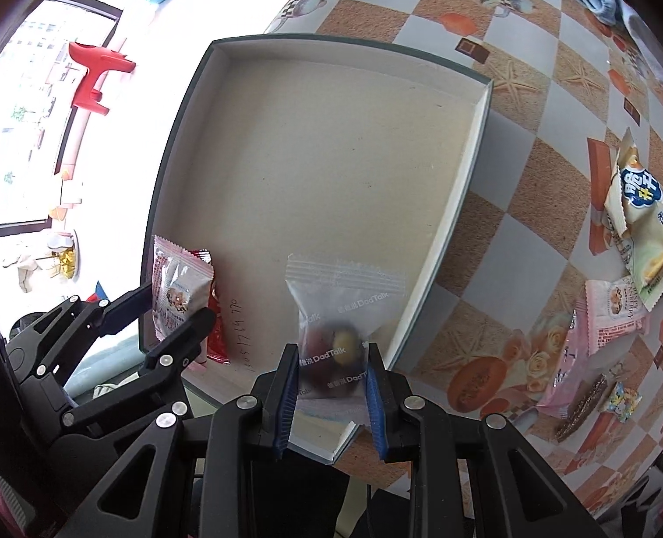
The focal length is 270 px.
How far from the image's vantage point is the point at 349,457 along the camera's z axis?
19.4 centimetres

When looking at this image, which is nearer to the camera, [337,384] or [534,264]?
[337,384]

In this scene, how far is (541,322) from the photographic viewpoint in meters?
0.141

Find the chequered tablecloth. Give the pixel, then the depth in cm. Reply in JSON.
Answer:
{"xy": [527, 202], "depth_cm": 13.6}

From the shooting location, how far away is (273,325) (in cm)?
18.9

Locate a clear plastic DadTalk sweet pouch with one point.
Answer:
[338, 329]

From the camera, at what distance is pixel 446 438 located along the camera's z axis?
5.6 centimetres

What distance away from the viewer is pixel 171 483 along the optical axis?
39mm

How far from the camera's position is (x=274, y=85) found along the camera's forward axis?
0.540 feet

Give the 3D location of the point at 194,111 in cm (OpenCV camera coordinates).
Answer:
(-11.0, -12.9, 17.2)

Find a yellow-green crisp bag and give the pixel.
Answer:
[640, 228]

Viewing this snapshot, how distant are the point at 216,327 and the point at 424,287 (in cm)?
16.2

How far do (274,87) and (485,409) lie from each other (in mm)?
286

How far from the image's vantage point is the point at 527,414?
5.84 inches

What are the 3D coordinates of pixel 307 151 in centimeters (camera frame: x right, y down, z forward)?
(-1.6, -7.7, 16.6)

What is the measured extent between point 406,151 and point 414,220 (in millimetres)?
44

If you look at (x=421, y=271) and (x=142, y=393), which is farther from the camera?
(x=421, y=271)

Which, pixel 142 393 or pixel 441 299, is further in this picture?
pixel 441 299

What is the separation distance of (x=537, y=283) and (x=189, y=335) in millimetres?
216

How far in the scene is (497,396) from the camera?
155 millimetres
